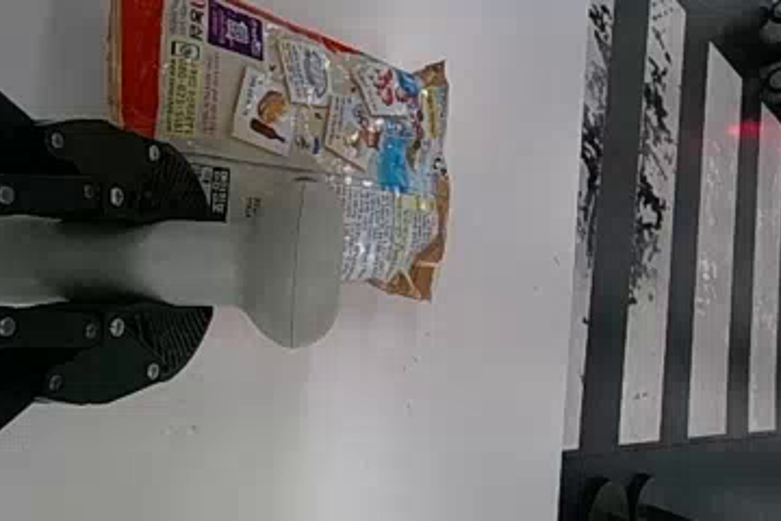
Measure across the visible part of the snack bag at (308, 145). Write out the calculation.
Physical size ≈ 20.6 cm
Endpoints: (110, 85), (449, 188)
Size in the image = √((449 − 110)² + (188 − 85)²) = 354 px
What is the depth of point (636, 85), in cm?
219.5
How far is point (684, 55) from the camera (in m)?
2.517
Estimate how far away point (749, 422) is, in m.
2.999
